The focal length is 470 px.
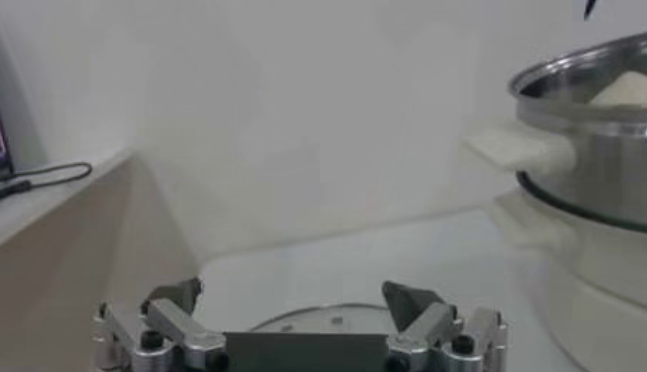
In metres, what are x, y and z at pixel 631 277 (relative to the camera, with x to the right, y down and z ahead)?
(0.190, 0.057, 0.313)

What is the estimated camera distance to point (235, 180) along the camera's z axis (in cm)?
70.8

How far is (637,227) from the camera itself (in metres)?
0.293

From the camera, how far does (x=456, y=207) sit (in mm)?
707

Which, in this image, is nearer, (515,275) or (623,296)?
(623,296)

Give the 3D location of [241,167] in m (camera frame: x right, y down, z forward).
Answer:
(-0.124, -0.028, 0.701)

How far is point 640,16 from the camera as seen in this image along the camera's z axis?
0.625m

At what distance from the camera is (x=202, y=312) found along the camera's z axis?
1.937 feet

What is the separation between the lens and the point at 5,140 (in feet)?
2.162

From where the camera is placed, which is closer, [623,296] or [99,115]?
[623,296]

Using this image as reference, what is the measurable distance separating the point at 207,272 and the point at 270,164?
7.30 inches

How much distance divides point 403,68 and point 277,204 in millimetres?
267

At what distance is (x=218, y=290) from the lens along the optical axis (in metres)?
0.632

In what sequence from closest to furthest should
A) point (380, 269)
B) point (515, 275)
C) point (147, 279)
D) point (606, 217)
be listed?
point (606, 217) → point (515, 275) → point (380, 269) → point (147, 279)

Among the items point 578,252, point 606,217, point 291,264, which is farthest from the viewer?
point 291,264

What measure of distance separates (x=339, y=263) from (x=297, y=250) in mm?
85

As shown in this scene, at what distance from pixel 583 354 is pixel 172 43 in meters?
0.593

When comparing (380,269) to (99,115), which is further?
(99,115)

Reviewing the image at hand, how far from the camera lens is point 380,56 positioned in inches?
25.58

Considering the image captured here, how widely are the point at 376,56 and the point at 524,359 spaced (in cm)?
40.8

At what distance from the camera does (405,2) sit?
62.9cm

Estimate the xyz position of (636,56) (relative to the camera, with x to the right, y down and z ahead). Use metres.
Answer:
(0.276, -0.115, 0.442)

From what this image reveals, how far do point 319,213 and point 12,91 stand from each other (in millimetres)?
510
